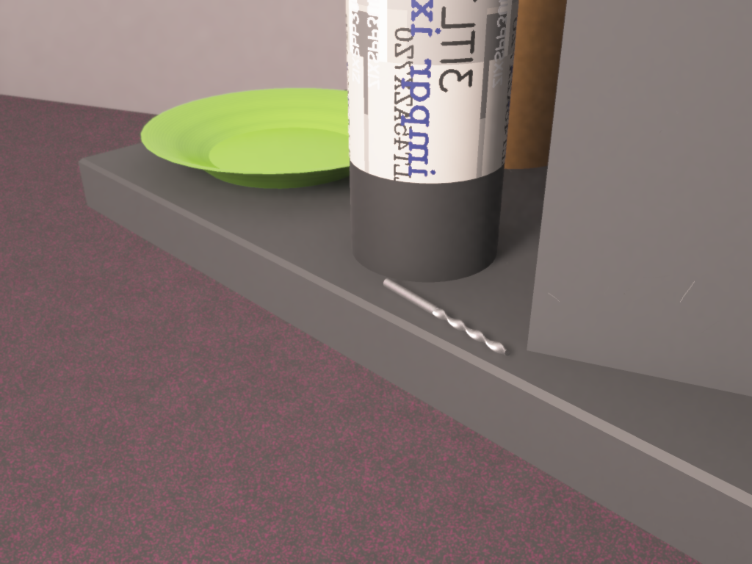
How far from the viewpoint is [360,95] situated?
0.26 metres

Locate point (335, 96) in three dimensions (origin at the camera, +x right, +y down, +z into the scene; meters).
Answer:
(-0.025, -0.112, 0.447)

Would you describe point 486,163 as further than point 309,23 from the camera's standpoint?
No

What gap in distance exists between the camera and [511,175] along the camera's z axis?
378 mm

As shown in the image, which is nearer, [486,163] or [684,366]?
[684,366]

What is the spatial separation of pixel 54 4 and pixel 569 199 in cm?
405.0

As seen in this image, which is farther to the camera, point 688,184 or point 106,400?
point 106,400

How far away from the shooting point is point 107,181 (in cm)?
38.6

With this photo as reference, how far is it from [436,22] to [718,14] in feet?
0.28

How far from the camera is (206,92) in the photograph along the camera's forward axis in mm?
3557

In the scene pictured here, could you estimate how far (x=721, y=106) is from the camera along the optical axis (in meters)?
0.19

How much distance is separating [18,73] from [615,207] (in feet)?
14.34

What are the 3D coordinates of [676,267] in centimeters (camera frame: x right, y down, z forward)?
(8.5, -0.4, 21.0)

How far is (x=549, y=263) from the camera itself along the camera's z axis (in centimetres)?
22.4

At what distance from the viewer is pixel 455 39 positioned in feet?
0.78

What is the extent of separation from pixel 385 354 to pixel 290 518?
1.23 meters

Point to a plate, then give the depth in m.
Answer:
(258, 136), 0.420 m

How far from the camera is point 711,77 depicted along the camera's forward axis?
0.606ft
